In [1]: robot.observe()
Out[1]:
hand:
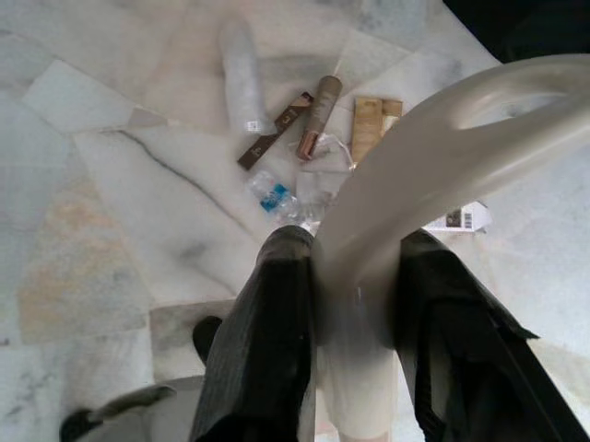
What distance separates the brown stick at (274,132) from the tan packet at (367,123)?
It's about 0.171 metres.

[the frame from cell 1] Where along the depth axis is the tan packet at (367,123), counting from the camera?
Estimated at 0.683 metres.

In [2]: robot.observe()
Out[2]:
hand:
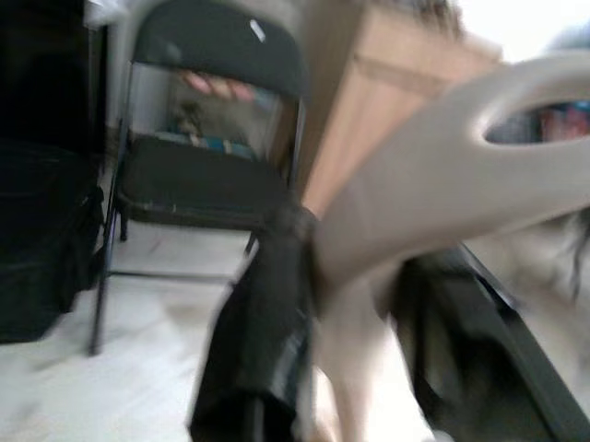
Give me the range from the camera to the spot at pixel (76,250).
0.836 metres from the camera.

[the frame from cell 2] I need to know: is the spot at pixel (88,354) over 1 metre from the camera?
Nope

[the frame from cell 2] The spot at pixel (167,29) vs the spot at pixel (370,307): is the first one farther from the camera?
Yep

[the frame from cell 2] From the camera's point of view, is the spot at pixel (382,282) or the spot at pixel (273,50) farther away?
The spot at pixel (273,50), by depth.

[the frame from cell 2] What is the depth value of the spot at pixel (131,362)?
Around 0.825 metres.

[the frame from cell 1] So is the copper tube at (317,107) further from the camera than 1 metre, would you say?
Nope

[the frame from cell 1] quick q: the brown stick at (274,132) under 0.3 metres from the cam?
Nope

